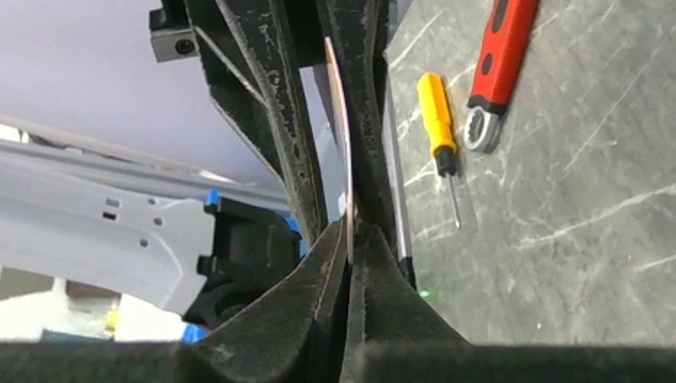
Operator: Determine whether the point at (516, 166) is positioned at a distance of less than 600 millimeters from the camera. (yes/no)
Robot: yes
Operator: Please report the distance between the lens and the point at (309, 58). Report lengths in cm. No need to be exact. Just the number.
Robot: 16
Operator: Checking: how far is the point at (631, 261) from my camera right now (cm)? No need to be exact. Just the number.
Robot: 27
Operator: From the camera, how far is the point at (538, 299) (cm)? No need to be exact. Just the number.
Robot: 32
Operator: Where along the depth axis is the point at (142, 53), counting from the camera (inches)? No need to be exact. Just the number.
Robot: 26
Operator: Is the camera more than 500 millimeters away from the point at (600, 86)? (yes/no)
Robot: no
